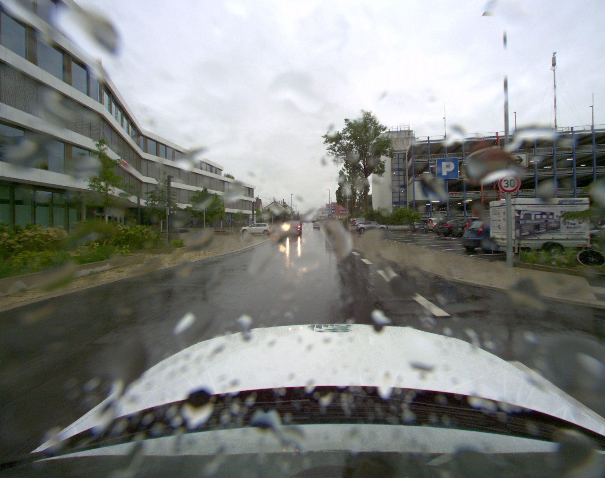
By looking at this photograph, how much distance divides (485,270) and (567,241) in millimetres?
3791

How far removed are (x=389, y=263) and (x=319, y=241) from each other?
43.2 meters

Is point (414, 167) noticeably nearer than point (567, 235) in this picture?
No

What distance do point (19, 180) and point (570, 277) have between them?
34440mm

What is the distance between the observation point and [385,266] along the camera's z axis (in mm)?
9113

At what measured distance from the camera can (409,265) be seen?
374 inches

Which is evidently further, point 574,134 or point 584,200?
point 584,200

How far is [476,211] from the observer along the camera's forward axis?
27.3ft

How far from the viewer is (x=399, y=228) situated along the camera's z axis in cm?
3921

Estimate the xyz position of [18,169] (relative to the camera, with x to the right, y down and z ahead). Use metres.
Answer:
(-21.91, -5.40, 22.73)

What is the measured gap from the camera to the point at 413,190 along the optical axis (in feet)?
139

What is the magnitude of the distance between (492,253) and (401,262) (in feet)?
12.5

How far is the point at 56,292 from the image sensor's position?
260 inches

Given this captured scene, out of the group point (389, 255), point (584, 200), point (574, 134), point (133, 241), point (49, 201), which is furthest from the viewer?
point (49, 201)

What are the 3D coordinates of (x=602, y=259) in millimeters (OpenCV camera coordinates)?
(8437, 583, 6892)

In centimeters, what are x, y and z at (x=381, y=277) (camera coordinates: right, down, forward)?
(226, 106, 744)

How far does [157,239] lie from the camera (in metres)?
15.1

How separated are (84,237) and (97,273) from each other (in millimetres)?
9455

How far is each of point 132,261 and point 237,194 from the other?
7250 centimetres

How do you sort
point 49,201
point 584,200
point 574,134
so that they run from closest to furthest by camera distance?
point 574,134
point 584,200
point 49,201

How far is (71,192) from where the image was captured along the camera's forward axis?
29.6 meters

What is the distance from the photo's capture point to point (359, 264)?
10.1 meters
